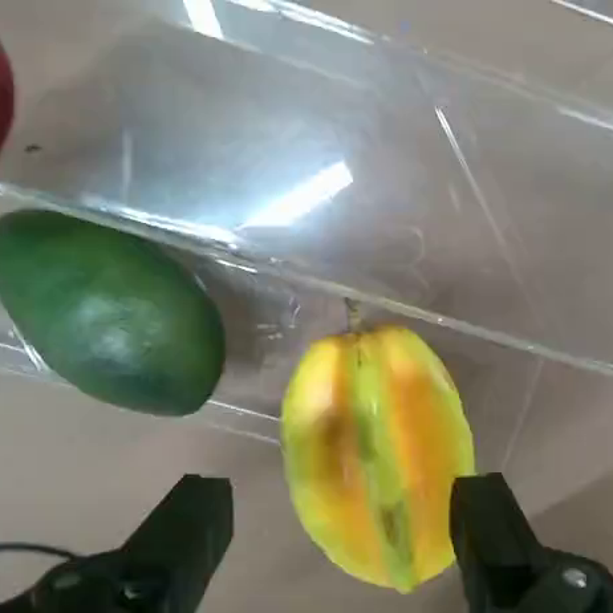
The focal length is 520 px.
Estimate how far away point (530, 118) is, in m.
0.245
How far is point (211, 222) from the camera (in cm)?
24.4
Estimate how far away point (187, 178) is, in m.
0.240
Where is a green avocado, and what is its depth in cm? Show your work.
Location: (122, 321)
Endpoints: (77, 387), (124, 233)
Size in pixels = √((124 - 77)² + (387 - 233)²) = 161 px
Actual size ≈ 5.5 cm
Distance = focal length × actual size / size in pixels = 520 × 5.5 / 161 = 17.8 cm
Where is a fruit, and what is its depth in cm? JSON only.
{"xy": [378, 447], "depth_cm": 17.3}
